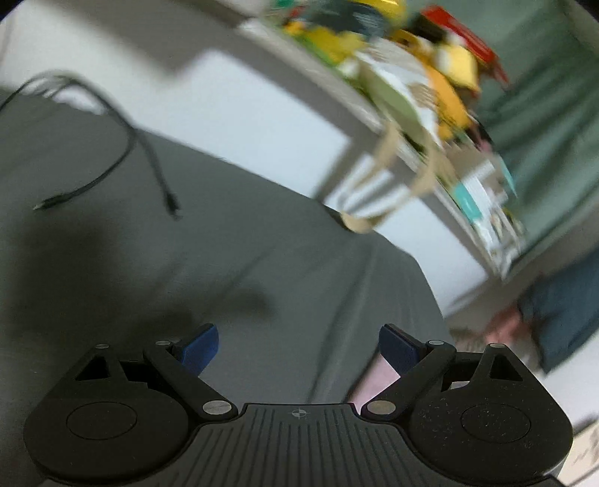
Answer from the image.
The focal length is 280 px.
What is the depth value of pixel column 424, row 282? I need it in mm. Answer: about 560 mm
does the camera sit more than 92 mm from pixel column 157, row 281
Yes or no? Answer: yes
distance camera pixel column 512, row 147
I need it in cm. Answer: about 101 cm
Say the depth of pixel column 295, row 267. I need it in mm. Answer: about 273 mm
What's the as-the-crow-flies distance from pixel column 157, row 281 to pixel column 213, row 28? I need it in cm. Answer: about 23 cm
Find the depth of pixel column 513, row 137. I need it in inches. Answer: about 40 in
